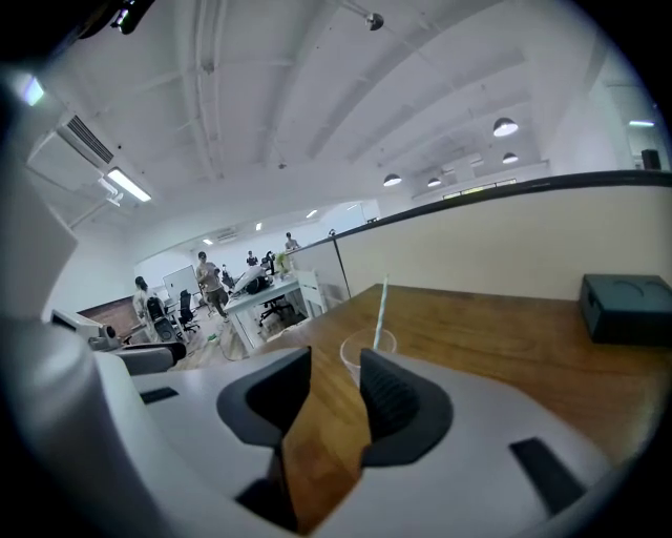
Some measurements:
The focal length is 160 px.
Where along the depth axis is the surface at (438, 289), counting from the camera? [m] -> Estimated at 0.50 m.
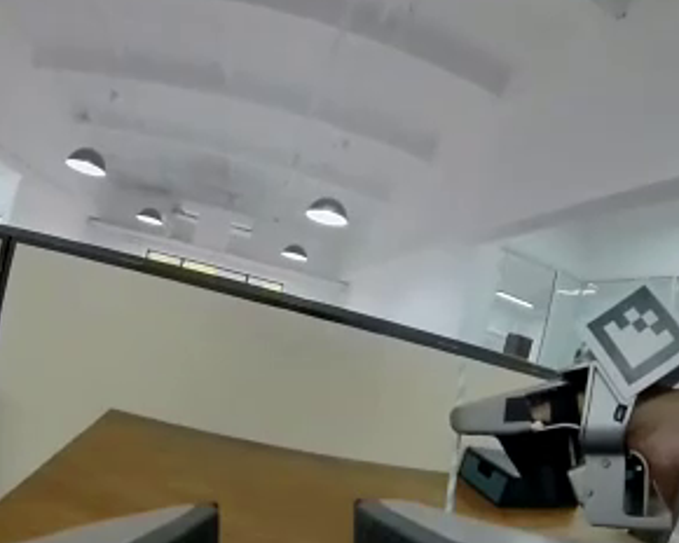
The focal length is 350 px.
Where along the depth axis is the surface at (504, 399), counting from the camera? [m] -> Estimated at 0.25 m.
